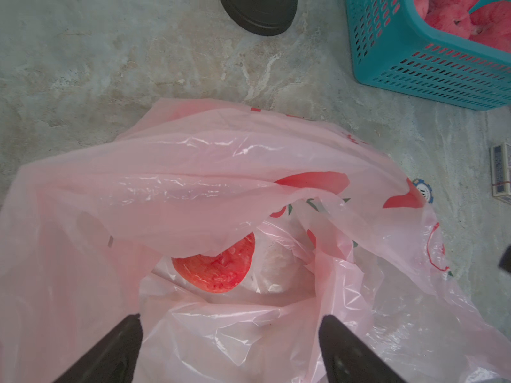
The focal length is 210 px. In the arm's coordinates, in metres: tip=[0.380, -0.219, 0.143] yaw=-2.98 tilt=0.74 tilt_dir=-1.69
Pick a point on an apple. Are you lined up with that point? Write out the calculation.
Apple: pixel (215, 268)
Where the gripper would land, going straight down: (209, 291)
Offset right in the image ≈ 0.003 m
Offset up in the image ≈ 0.017 m
Image right, in the arm's axes = (cos(yaw), sin(yaw)) = (cos(-2.98), sin(-2.98)) = (-0.987, -0.161)
Image up, in the arm's axes = (-sin(yaw), cos(yaw)) = (0.161, -0.987)
Move = offset right × image right + offset up × image up = 0.003 × (-0.987, -0.161) + 0.017 × (0.161, -0.987) = (0.000, -0.017) m
Target = tip + move = (0.380, -0.219) + (0.000, -0.017) = (0.380, -0.236) m
Length of the move = √(0.000² + (-0.017)²) = 0.017 m
Lined up (within 0.02 m)? 0.017 < 0.02, so yes
